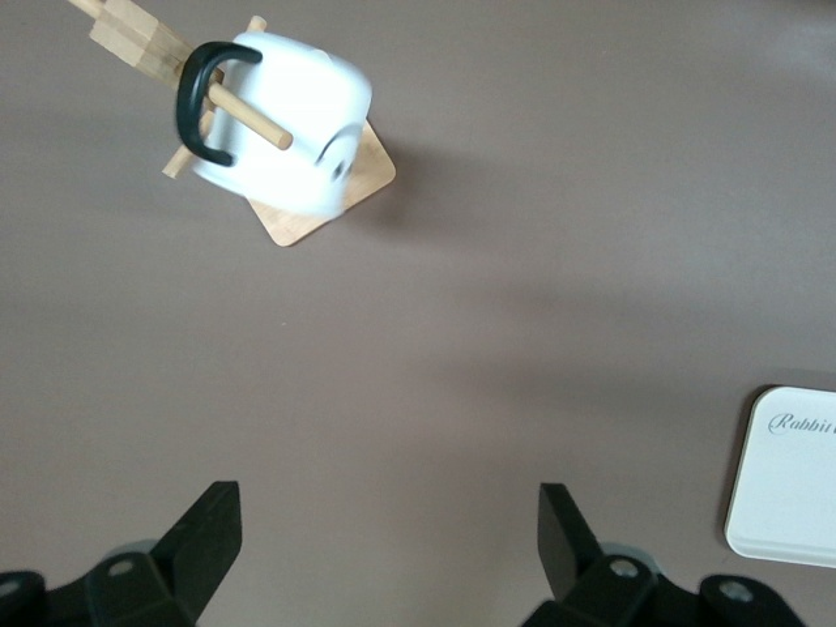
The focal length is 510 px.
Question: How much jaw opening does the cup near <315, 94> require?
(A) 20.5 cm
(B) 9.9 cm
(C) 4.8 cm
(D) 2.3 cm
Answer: (B)

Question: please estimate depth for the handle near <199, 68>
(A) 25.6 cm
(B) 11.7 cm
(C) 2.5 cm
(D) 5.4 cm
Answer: (A)

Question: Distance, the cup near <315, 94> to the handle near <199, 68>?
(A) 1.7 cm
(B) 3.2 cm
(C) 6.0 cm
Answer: (C)

